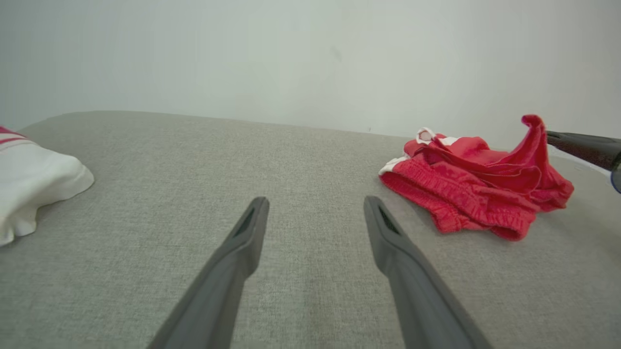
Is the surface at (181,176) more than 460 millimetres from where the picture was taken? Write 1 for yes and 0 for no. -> 0
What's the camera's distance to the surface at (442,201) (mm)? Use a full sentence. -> The distance between the lens and the surface at (442,201) is 212 millimetres.
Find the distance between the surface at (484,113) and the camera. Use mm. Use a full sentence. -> The surface at (484,113) has a depth from the camera of 676 millimetres.
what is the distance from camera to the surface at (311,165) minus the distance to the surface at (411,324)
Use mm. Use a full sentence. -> Relative to the camera, the surface at (311,165) is deeper than the surface at (411,324) by 212 millimetres.
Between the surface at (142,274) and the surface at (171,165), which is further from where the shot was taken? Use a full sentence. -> In terms of distance to the camera, between the surface at (171,165) and the surface at (142,274) the larger belongs to the surface at (171,165).
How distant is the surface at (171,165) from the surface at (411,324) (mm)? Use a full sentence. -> Between the surface at (411,324) and the surface at (171,165), the distance is 253 millimetres.
